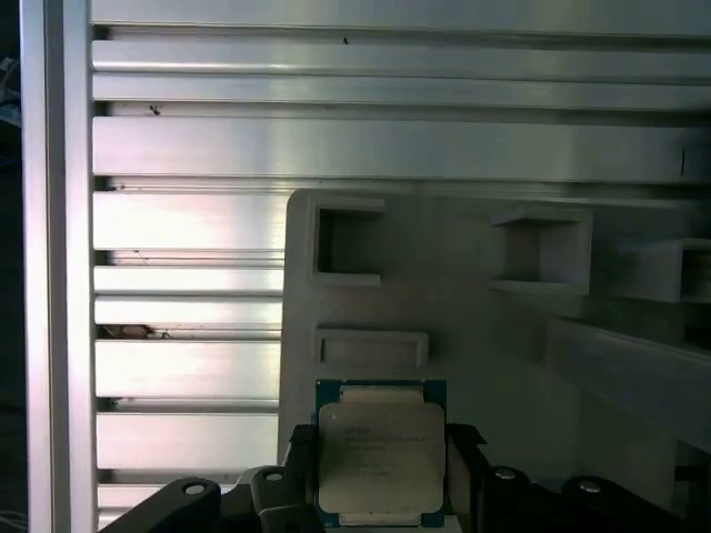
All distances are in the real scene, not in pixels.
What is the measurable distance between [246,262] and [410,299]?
89 mm

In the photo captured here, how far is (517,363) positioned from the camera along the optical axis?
23.3 cm

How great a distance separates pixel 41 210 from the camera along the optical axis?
0.23 meters

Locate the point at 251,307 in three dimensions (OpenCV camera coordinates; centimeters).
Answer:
(-5.5, 1.8, 23.6)

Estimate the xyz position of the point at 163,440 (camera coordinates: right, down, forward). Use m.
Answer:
(-0.103, 0.091, 0.237)

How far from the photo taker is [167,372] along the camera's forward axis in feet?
0.77

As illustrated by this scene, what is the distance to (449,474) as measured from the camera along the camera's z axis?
0.459 feet

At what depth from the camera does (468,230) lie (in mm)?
229

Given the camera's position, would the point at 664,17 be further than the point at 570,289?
Yes

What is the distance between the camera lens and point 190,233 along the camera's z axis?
0.23 meters

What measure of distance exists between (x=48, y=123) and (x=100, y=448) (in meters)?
0.17

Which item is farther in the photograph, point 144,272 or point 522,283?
point 144,272

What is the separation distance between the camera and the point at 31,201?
0.23m

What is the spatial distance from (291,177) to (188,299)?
0.09 m

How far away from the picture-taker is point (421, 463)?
14.5cm

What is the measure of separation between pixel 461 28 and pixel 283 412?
225 millimetres

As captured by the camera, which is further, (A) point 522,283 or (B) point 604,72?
(B) point 604,72

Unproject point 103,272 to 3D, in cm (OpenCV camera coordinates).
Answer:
(-13.3, 0.0, 23.3)

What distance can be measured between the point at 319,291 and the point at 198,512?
14.1 cm

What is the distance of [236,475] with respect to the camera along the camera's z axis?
9.40 inches

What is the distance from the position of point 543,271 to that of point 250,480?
7.02 inches
